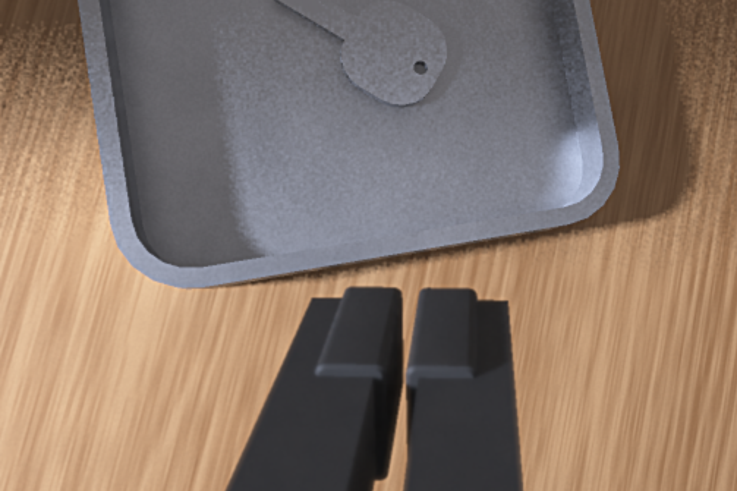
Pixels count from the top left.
required lateral move for the key	left
Fingers up or down in cam image for the key	up
lateral correction for the tray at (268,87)	left
left-right and up-down from the tool axis to the surface at (578,393) (metres)	0.040 to the right; 0.064 down
